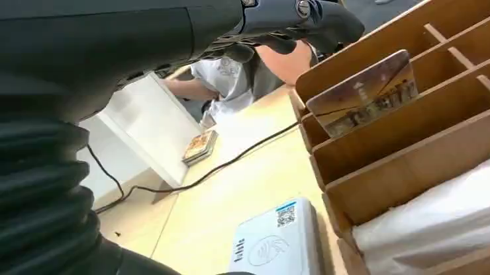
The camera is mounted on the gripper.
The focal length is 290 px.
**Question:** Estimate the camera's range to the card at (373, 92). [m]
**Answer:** about 0.153 metres

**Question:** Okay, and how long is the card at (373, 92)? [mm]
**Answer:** about 55 millimetres

